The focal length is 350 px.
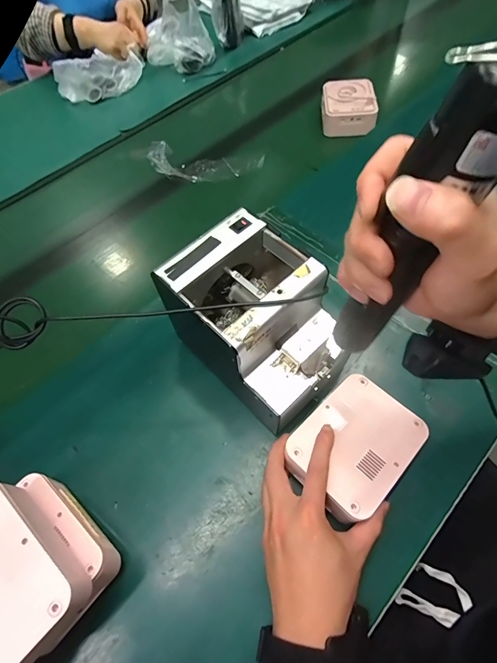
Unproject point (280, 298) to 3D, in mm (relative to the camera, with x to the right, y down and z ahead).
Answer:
(29, -30, 323)

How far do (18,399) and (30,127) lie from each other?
2.248 feet

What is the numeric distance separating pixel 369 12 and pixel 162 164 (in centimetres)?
93.8

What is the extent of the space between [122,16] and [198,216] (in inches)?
26.89

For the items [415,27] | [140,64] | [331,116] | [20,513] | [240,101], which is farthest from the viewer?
[415,27]

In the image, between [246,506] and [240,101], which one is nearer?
[246,506]

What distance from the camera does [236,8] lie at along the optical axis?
86.8 cm

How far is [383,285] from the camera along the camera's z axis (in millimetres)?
211

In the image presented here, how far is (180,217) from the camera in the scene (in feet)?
2.211

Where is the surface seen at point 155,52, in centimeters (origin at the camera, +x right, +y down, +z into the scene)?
(-21.8, -65.3, 83.6)

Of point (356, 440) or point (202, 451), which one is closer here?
point (356, 440)

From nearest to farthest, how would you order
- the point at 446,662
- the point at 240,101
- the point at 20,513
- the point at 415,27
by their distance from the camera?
the point at 20,513 < the point at 446,662 < the point at 240,101 < the point at 415,27

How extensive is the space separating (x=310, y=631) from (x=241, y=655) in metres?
0.116

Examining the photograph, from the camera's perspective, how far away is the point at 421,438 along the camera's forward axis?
35.5cm

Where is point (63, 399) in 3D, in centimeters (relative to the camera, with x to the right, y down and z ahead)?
(-28.7, 10.6, 54.7)

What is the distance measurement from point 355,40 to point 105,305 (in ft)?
3.746

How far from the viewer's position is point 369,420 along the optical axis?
0.363 meters

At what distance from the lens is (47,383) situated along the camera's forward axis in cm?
54.4

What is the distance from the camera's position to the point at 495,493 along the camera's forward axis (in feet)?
1.476

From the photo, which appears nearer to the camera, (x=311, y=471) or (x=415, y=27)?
(x=311, y=471)

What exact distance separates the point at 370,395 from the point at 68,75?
94.3cm

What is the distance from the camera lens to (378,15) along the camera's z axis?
111.4cm

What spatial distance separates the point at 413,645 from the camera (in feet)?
1.180
